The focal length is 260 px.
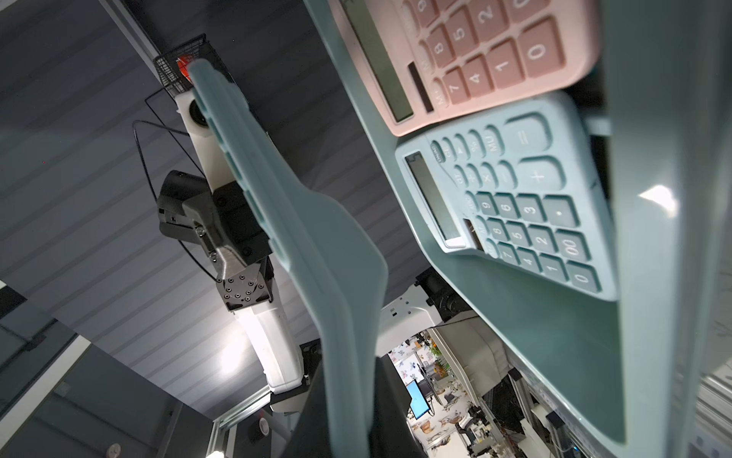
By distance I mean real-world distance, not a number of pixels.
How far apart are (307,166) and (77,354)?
194.1cm

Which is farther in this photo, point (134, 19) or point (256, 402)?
point (256, 402)

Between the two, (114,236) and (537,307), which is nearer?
(537,307)

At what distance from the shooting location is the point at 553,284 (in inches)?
7.84

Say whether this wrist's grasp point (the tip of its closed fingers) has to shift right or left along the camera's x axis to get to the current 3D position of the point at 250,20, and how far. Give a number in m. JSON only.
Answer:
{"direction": "left", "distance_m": 0.212}

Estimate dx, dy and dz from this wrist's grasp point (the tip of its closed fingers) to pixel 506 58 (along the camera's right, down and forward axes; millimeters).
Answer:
(68, -121, 21)

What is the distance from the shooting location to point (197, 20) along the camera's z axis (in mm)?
504

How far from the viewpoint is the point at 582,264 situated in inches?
5.90

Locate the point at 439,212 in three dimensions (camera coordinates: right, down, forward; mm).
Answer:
(82, -11, 250)

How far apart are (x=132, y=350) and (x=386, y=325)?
2.388 ft

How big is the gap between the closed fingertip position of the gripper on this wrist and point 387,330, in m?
0.394

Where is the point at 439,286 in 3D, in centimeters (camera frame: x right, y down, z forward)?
(16.1, 10.9, 48.5)

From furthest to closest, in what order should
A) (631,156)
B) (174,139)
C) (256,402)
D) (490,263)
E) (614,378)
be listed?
(256,402)
(174,139)
(490,263)
(614,378)
(631,156)

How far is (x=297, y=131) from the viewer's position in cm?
61.5

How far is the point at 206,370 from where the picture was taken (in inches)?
31.00

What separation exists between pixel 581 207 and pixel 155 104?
0.698 m

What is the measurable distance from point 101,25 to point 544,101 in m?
0.721

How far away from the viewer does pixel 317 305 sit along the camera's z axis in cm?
7.2

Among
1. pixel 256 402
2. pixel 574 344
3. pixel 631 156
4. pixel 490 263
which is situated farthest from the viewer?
pixel 256 402

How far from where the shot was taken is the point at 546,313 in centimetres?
18.7

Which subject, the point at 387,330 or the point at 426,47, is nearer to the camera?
the point at 426,47

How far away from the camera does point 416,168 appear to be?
237mm

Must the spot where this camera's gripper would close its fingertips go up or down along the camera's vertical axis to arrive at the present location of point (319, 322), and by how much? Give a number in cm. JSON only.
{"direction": "up", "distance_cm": 2.6}

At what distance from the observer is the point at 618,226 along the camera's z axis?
0.067 m

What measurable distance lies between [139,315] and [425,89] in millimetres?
854

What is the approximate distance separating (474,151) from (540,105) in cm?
5.1

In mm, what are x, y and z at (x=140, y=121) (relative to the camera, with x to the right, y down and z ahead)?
(-448, -200, 536)
